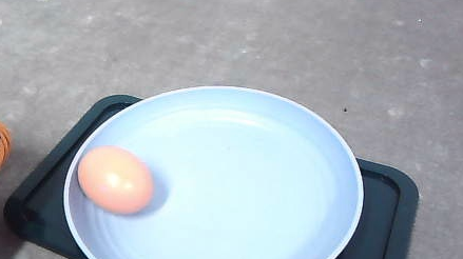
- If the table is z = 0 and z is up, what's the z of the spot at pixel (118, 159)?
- 4.5 centimetres
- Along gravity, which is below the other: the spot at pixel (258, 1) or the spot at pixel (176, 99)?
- the spot at pixel (258, 1)
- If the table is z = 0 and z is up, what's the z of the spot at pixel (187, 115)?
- 1.9 centimetres
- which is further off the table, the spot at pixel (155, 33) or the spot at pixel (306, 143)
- the spot at pixel (306, 143)
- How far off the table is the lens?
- 27.2 centimetres
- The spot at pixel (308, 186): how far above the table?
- 1.5 centimetres
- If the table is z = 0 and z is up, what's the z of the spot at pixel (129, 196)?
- 3.3 centimetres
